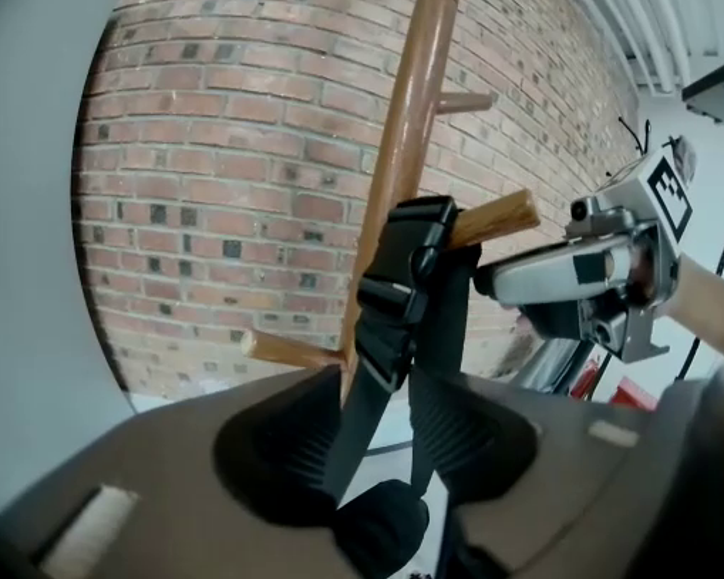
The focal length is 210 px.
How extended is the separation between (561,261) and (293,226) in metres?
0.451

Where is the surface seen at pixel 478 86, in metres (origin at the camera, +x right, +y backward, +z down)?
(0.298, -0.361, -0.522)

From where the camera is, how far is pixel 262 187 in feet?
1.266

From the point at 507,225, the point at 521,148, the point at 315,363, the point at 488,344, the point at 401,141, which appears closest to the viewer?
the point at 507,225

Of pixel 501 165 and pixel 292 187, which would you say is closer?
pixel 292 187

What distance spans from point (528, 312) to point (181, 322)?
2.238 feet

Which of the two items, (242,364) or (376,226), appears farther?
(242,364)

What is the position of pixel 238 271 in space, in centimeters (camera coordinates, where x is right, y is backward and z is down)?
(-28.1, -45.2, -3.7)

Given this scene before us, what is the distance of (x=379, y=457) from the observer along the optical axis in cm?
75.4

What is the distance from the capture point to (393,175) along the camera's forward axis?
12.3 centimetres

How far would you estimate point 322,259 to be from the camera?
491 mm

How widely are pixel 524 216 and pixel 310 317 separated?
0.533m

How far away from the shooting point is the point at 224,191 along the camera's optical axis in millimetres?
369

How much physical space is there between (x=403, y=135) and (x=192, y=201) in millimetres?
459

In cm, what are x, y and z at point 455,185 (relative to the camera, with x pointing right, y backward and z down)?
(24.2, -48.1, -26.6)

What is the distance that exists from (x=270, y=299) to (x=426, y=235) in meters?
0.481

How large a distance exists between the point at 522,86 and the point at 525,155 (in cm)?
22.6

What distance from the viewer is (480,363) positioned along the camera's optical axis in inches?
34.88

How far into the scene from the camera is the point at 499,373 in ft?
3.321

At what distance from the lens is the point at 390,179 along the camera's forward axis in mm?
124

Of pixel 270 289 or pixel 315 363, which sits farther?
pixel 270 289

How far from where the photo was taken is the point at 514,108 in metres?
0.404

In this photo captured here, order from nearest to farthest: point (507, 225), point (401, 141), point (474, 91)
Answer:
point (507, 225)
point (401, 141)
point (474, 91)
